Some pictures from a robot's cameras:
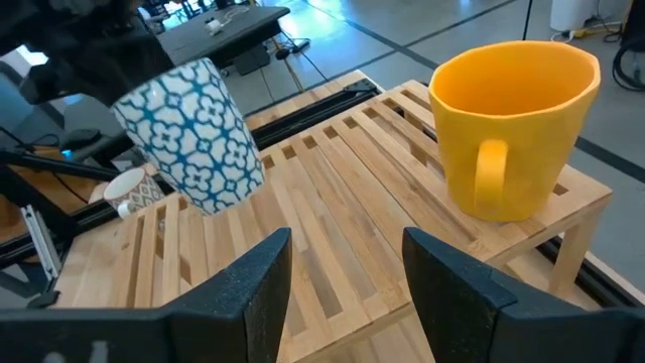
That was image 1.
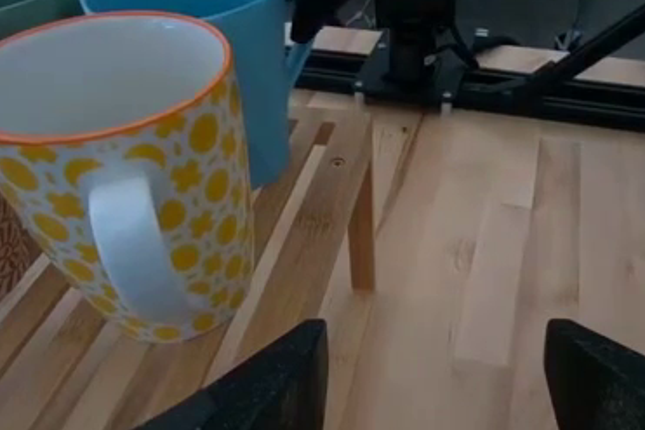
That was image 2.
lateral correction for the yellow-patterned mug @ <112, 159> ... left
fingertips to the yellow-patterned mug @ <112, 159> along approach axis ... 5.4 cm
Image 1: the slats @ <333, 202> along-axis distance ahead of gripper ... 18.1 cm
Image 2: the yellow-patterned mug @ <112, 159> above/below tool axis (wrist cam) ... up by 2.7 cm
